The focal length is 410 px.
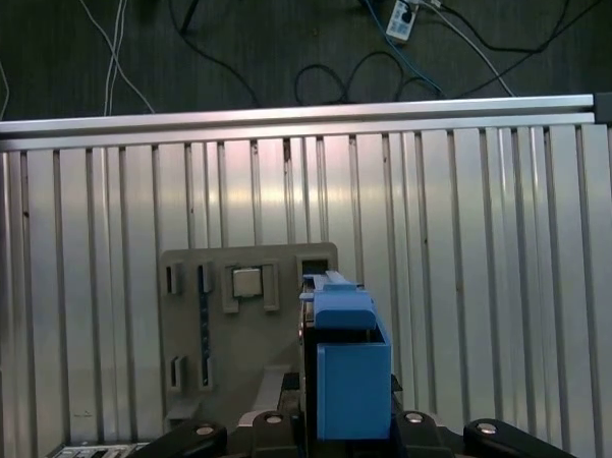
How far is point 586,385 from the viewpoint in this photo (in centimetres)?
47.9

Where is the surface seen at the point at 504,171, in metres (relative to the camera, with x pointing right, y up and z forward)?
(0.244, 0.071, 0.492)

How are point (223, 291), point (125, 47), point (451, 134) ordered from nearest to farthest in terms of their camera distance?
point (223, 291) → point (451, 134) → point (125, 47)

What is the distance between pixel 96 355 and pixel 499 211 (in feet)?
1.703

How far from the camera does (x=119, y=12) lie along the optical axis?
1.370m

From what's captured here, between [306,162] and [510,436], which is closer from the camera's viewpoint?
[510,436]

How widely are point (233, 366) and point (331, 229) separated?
0.199 meters

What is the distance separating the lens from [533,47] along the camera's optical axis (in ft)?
4.497

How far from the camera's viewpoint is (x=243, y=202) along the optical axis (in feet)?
1.605

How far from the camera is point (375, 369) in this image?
0.363ft

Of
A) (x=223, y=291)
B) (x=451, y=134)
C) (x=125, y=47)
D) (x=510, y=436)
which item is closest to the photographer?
(x=510, y=436)

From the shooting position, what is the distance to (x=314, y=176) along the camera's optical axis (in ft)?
1.611

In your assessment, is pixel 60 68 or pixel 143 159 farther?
pixel 60 68

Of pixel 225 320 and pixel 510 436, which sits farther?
pixel 225 320

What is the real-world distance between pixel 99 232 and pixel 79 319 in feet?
0.348

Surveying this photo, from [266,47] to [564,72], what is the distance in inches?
40.17

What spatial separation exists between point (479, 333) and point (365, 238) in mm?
180

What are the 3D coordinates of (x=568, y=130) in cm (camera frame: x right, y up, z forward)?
(32.5, 12.1, 49.3)

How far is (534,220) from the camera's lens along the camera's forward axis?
488mm

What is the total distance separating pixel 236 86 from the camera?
53.29 inches

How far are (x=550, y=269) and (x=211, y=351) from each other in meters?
0.421

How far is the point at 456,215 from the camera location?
19.36 inches

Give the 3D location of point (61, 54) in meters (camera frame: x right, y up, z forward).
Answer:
(-0.825, 0.590, 1.369)
